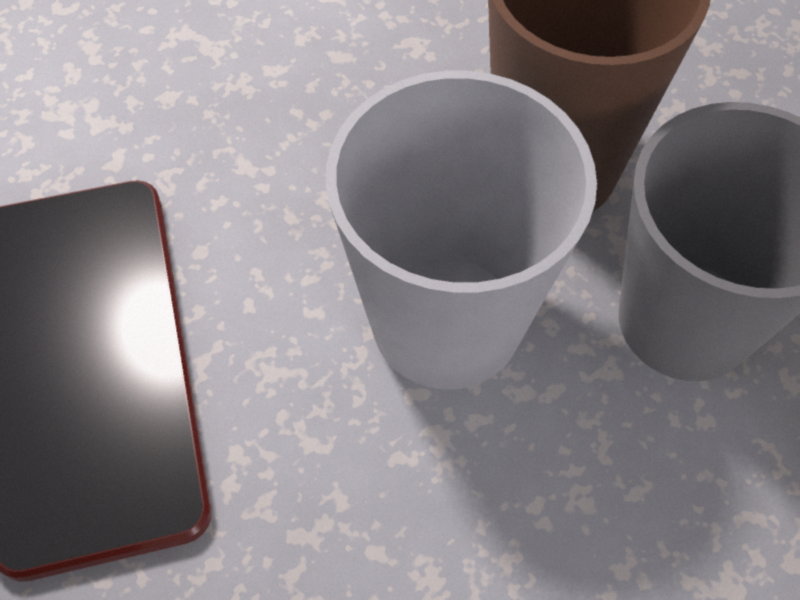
Of the two, the cup at column 722, row 227 and the spot at pixel column 709, row 33, which is closest to the camera?
Answer: the cup at column 722, row 227
Of the two, the spot at pixel column 173, row 199 and the spot at pixel column 695, row 166, which is closest to the camera?
Answer: the spot at pixel column 695, row 166
camera to the spot at pixel column 764, row 340 distance pls
Answer: approx. 33.0 cm
